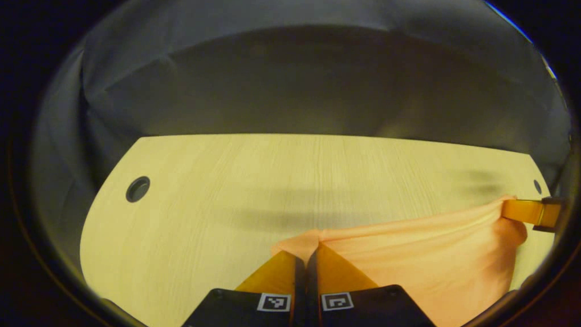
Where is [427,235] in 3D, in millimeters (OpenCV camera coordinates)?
(167, 104, 162)

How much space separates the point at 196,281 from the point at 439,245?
11.88 inches

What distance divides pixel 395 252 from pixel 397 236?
2.3cm

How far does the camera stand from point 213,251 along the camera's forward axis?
180 millimetres

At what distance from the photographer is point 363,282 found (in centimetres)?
7.9

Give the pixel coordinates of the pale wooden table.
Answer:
(214, 210)

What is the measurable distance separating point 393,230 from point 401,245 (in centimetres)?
2.4

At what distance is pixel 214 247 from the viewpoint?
7.23 inches

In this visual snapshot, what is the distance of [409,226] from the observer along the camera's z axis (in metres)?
0.174

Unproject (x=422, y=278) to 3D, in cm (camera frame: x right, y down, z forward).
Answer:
(14.2, 14.8, 12.1)

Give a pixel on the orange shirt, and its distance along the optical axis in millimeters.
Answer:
(430, 262), 134 millimeters

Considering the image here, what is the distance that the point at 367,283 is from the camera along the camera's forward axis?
0.250 feet

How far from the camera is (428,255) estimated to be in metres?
0.142

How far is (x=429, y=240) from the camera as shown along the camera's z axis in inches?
6.17

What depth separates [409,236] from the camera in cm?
16.7
